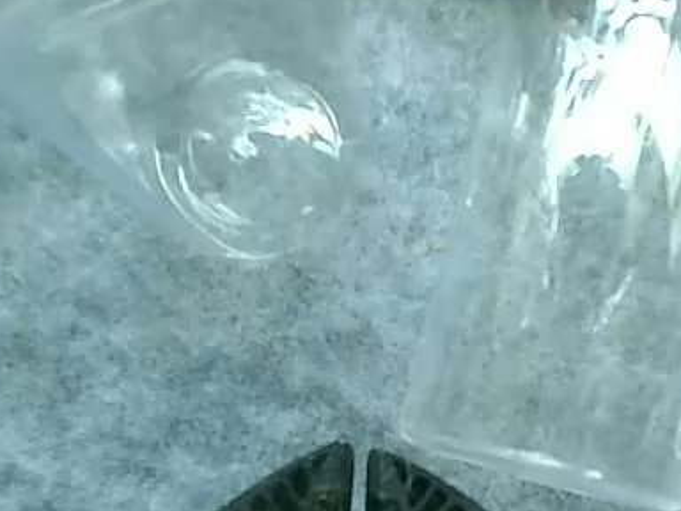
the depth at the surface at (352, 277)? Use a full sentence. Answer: Measured from the camera, the surface at (352, 277) is 14 centimeters away.
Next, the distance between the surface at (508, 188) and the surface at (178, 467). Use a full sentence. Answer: The Euclidean distance from the surface at (508, 188) to the surface at (178, 467) measures 7 centimeters.
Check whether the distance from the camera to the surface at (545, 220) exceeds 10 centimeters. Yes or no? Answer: Yes.
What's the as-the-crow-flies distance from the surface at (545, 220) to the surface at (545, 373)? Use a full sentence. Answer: The surface at (545, 220) and the surface at (545, 373) are 3 centimeters apart.
